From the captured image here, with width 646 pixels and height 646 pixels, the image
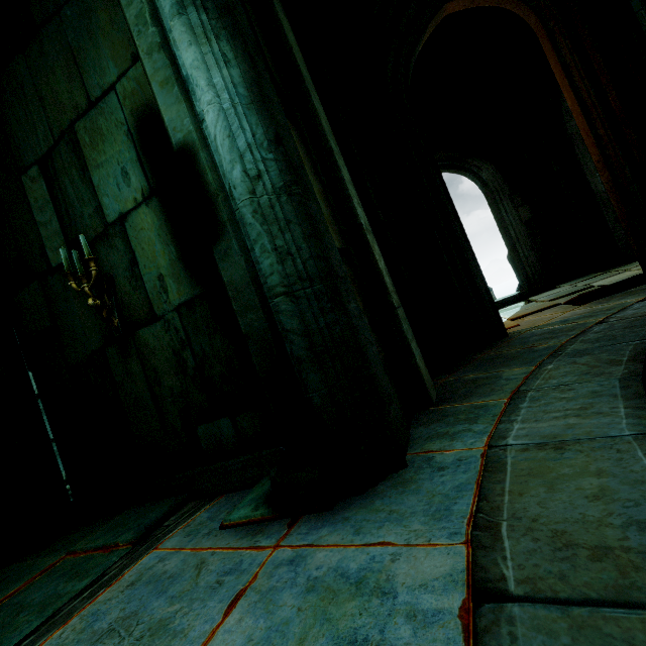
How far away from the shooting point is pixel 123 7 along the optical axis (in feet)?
7.22

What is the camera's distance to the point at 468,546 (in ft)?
3.78

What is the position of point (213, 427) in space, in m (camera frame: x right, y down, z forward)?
(-0.99, 0.95, 2.93)

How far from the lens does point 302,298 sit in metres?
1.87

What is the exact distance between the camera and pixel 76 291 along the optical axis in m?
3.40

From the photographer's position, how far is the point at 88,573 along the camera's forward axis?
209 centimetres

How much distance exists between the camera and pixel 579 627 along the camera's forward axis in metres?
0.78

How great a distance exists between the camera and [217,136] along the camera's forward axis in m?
1.91

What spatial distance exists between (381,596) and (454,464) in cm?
83

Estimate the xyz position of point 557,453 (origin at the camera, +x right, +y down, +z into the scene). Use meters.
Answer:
(1.08, 0.60, 1.48)

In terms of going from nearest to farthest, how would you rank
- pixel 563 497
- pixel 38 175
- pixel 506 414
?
pixel 563 497
pixel 506 414
pixel 38 175

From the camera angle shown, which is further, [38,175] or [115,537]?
[38,175]

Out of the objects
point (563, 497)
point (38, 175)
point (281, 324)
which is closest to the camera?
point (563, 497)

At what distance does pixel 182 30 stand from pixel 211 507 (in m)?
3.19

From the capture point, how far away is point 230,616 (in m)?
1.26

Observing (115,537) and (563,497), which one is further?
(115,537)

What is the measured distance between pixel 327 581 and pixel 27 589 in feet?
7.86

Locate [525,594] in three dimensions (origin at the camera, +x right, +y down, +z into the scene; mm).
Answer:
(571, 764, 911)

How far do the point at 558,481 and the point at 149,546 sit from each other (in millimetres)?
2447

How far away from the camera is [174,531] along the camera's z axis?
227 centimetres

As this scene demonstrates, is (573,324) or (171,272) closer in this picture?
(171,272)

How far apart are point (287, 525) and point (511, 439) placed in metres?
1.31

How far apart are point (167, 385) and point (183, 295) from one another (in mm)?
884
